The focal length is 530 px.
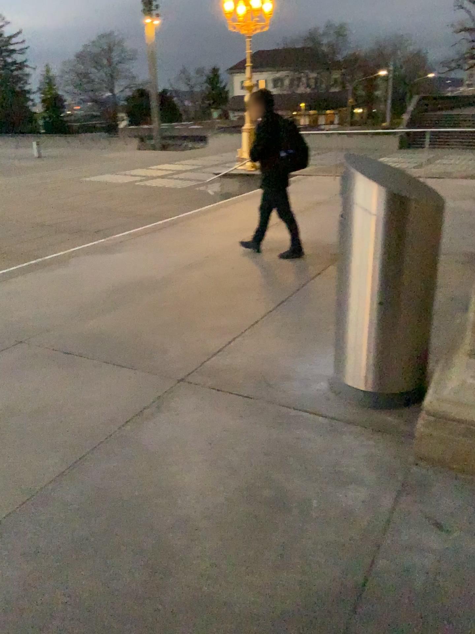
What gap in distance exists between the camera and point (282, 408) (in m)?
2.84

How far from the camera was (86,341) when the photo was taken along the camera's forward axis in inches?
148

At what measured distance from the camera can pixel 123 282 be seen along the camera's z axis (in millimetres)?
4973

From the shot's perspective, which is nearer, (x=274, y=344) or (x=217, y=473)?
(x=217, y=473)

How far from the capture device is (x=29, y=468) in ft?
7.99

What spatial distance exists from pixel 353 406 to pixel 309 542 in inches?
39.2

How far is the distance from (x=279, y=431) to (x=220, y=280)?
8.05ft

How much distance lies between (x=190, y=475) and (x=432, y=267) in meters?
1.48

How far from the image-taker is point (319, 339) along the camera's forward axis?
3656 mm

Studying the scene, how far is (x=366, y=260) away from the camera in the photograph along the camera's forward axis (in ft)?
8.37

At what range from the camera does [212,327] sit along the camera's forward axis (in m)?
3.92

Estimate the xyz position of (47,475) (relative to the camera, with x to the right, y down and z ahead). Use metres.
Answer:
(-0.86, 0.75, 2.38)

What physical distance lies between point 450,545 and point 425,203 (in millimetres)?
1440

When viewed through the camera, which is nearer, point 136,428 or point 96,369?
point 136,428

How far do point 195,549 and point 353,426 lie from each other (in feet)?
3.51

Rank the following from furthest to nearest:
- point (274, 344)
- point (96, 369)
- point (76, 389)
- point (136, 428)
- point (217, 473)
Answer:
point (274, 344)
point (96, 369)
point (76, 389)
point (136, 428)
point (217, 473)

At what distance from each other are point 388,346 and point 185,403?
3.72ft

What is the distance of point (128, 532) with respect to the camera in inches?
79.9

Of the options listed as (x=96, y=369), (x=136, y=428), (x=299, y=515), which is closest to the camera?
(x=299, y=515)

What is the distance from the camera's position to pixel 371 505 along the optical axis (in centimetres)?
213

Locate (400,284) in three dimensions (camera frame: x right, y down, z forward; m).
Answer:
(0.79, -0.12, 2.54)

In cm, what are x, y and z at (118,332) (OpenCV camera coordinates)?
(-87, 16, 390)

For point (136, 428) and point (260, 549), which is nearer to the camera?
point (260, 549)
